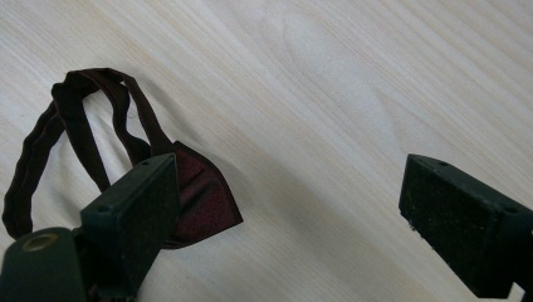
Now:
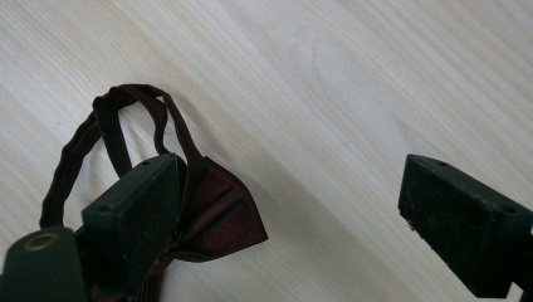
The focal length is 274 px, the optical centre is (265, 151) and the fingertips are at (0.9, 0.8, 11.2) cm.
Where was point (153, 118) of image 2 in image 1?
[111, 102]
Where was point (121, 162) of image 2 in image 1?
[87, 151]
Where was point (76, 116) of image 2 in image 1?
[39, 107]
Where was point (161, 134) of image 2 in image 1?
[123, 118]
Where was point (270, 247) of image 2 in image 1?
[248, 229]
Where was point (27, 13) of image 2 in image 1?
out of view
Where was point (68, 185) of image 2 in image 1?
[34, 178]
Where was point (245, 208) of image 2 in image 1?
[218, 191]
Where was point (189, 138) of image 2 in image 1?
[155, 121]
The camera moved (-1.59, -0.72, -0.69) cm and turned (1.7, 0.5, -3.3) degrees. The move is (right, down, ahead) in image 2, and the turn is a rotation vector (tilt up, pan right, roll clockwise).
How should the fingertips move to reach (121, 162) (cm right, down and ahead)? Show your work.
Match in image 1: (87, 151)
Lens distortion: small
Without the rotation = (87, 151) rotated by (-1.7, -0.5, 3.3) degrees = (84, 149)
Parallax in x = 84 - 121 = -37 px
Pixels from centre = 84 - 265 = -181 px
Depth = (focal length × move right - pixels from centre × move ahead) / parallax = (274 × (-1.59) - (-181) × (-0.69)) / (-37) = (-435.66 - 124.89) / (-37) = -560.55 / (-37) = 15.1 cm
Right of the camera = (x - centre x) × depth / focal length = (121 - 265) × 15.1 / 274 = -7.9 cm
Down from the camera = (y - centre y) × depth / focal length = (162 - 151) × 15.1 / 274 = 0.6 cm
Offset = (right, down, depth) - fingertips = (-7.9, 0.6, 15.1) - (0.9, 0.8, 11.2) = (-8.8, -0.2, 3.9) cm
Between the fingers? no
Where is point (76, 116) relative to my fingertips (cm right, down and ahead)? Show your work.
Match in image 1: (39, 107)
Lens distortion: small
Without the rotation = (39, 107) rotated by (-1.7, -0.5, 3.3) degrees = (39, 102)
Parallax in x = 39 - 76 = -37 px
Pixels from centre = 39 - 265 = -226 px
Depth = (focal length × move right - pixels from centre × move ahead) / parallax = (274 × (-1.59) - (-226) × (-0.69)) / (-37) = (-435.66 - 155.94) / (-37) = -591.6 / (-37) = 16.0 cm
Right of the camera ≈ -11.2 cm
Down from the camera ≈ -2.1 cm
Offset = (right, down, depth) - fingertips = (-11.2, -2.1, 16.0) - (0.9, 0.8, 11.2) = (-12.1, -2.9, 4.8) cm
Between the fingers? no
